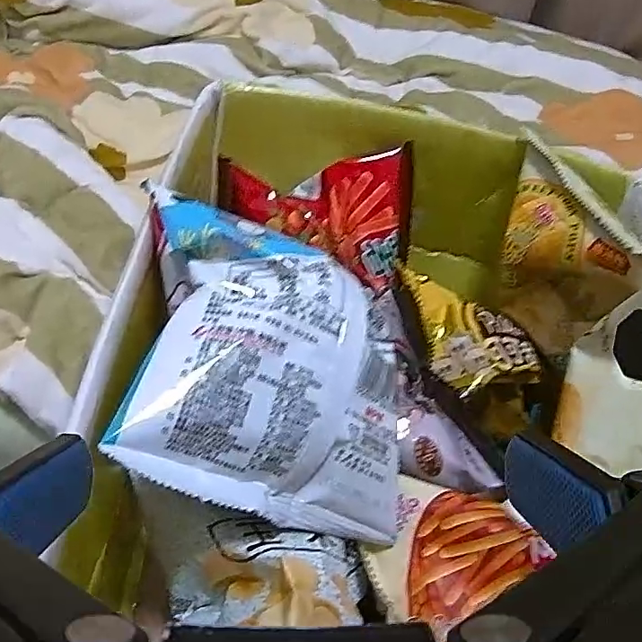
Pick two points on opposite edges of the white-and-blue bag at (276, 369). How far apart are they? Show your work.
True span ~ 8.9 cm
Endpoints: (242, 510), (307, 246)
Span in pixels = sqrt((307 - 242)**2 + (510 - 246)**2) = 272 px
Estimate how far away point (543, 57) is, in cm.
105.0
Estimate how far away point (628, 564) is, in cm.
7.1
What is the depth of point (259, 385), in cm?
19.2
